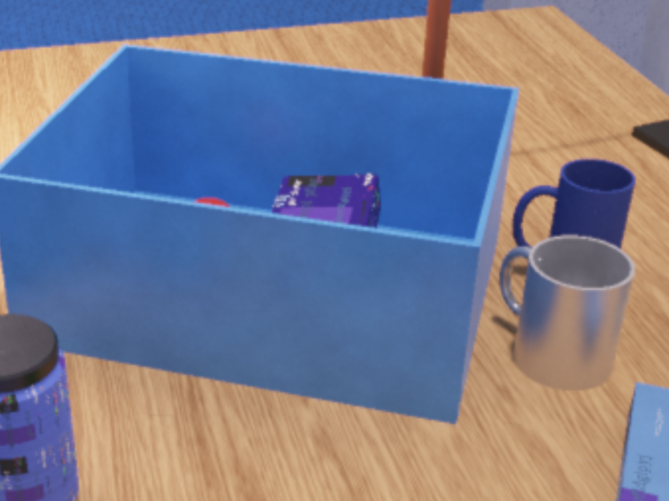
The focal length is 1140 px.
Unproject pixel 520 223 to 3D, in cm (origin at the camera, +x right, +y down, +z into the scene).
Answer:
(17.5, -2.5, 110.2)

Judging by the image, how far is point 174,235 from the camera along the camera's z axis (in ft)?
2.967

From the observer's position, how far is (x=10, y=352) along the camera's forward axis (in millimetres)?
758

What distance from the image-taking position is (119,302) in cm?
95.2

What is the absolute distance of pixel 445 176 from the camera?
3.795 ft

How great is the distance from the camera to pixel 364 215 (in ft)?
3.444

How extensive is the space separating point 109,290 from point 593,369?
1.353 feet

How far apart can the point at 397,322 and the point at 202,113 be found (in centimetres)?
39.3

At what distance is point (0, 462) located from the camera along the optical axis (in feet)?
2.515

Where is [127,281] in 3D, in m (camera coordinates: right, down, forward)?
(-0.173, 0.025, 0.939)

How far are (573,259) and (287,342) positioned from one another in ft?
0.871

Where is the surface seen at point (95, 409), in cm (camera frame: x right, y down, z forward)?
(-19.9, 13.2, 93.1)

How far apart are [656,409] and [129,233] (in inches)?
17.27

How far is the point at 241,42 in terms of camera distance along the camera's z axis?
163.9cm

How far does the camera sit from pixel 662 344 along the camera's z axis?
1.047 meters

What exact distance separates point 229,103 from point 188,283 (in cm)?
30.1

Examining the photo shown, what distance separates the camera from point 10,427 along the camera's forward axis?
0.752m
